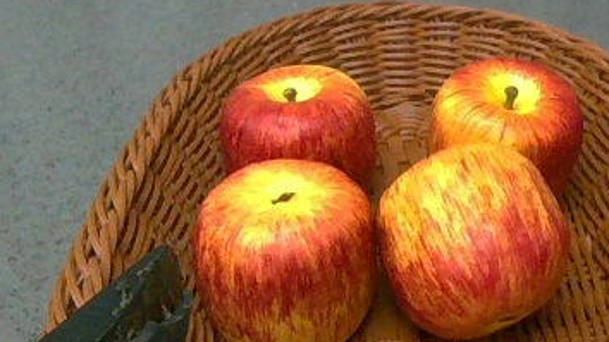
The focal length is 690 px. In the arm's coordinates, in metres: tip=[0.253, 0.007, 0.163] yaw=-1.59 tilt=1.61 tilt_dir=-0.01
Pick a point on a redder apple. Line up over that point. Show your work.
Redder apple: at (282, 231)
Where the gripper would land: below the picture
Gap right in the picture ≈ -0.045 m
Gap up in the picture ≈ 0.104 m
Picture right, in the arm's axes = (cos(yaw), sin(yaw)) = (cos(-1.59), sin(-1.59)) = (-0.019, -1.000)
Picture up, in the arm's axes = (-sin(yaw), cos(yaw)) = (1.000, -0.019)
Move = gap right · picture right + gap up · picture up = -0.045 · (-0.019, -1.000) + 0.104 · (1.000, -0.019) = (0.105, 0.043) m
Goal = tip + move = (0.253, 0.007) + (0.105, 0.043) = (0.358, 0.050) m
Distance to move = √(0.105² + 0.043²) = 0.113 m
Lined up before moving (within 0.02 m)? 0.113 ≥ 0.02, so no
